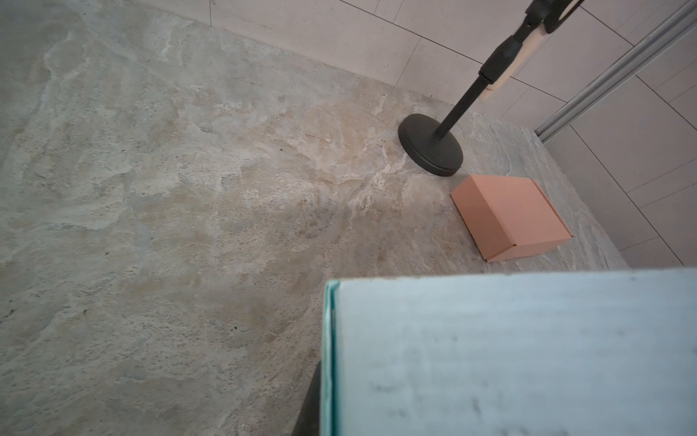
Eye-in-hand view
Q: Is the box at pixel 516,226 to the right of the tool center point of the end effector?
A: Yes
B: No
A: A: Yes
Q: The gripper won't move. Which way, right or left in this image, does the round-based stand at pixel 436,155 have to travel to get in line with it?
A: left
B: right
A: A: left
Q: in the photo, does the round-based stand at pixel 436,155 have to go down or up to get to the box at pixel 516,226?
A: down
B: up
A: A: down
